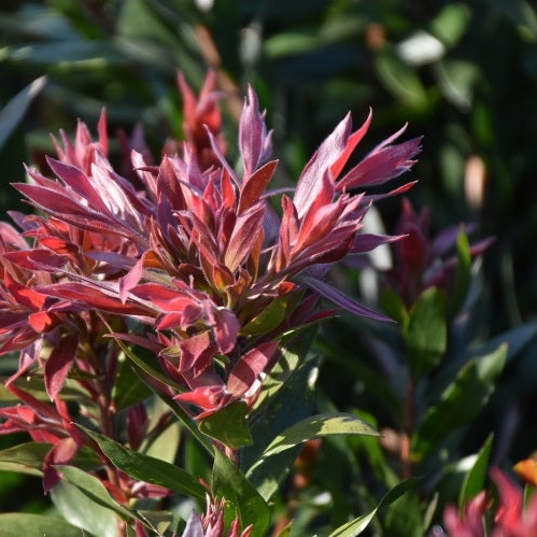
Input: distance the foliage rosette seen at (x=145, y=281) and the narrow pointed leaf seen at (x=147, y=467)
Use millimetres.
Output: 65mm
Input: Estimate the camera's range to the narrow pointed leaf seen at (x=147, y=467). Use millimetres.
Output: 504mm
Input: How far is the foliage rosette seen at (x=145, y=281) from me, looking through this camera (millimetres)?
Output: 491mm
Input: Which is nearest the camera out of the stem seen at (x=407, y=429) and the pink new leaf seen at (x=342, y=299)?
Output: The pink new leaf
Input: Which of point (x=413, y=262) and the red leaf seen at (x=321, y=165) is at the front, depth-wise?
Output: The red leaf seen at (x=321, y=165)
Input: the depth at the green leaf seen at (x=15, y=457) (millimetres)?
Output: 530mm
